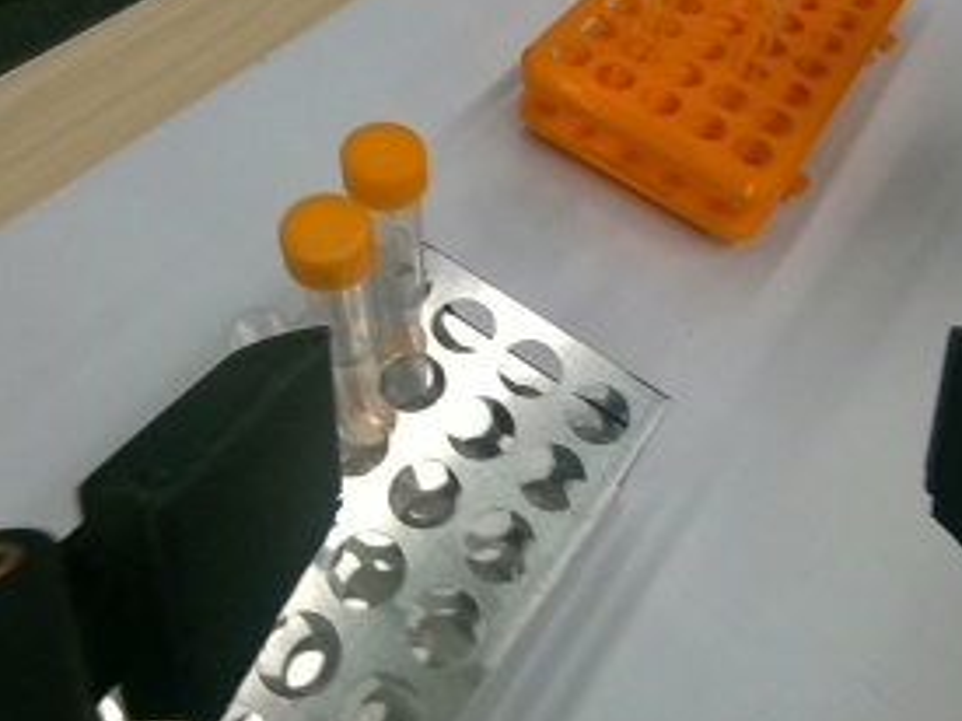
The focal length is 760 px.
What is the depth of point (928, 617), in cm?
27.4
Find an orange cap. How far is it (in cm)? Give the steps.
Pixel: (383, 152)
Edges: (383, 124), (383, 208)
Apparent size = 208 − 124 = 84 px
Real size ≈ 2.1 cm
Distance = focal length × real size / apparent size = 760 × 2.1 / 84 = 19.0 cm
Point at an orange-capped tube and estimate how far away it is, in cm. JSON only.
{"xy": [327, 236], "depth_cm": 17.0}
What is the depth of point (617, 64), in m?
0.329
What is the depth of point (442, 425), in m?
0.207
